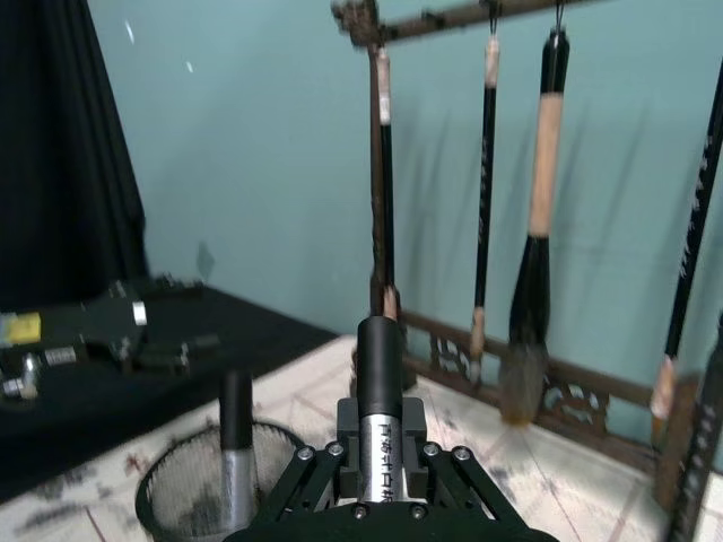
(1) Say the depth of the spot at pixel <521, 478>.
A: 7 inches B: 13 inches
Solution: B
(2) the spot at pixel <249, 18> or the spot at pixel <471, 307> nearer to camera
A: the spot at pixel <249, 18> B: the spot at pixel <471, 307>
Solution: B
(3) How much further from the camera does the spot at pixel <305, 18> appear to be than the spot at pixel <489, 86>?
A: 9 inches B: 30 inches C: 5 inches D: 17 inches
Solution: A
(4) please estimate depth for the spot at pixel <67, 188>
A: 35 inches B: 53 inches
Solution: A
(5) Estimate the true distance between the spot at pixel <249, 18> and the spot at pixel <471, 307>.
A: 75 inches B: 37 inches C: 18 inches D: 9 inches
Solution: C
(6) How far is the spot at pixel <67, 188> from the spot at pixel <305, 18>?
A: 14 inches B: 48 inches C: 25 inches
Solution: C
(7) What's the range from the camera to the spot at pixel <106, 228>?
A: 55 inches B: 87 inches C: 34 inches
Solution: C
